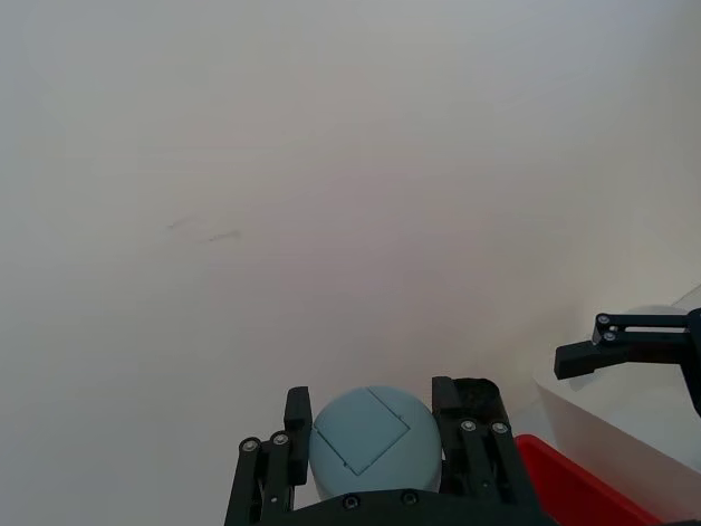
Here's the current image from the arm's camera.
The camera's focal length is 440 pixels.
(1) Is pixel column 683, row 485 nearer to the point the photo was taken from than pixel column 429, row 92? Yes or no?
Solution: Yes
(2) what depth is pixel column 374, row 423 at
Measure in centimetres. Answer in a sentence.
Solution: Pixel column 374, row 423 is at a depth of 17.5 centimeters.
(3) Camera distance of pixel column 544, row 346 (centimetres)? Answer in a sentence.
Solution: The z-distance from the camera to pixel column 544, row 346 is 58.2 centimeters.
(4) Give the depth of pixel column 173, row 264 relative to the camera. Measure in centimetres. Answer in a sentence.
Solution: By my estimate, pixel column 173, row 264 is 36.9 centimeters from the camera.
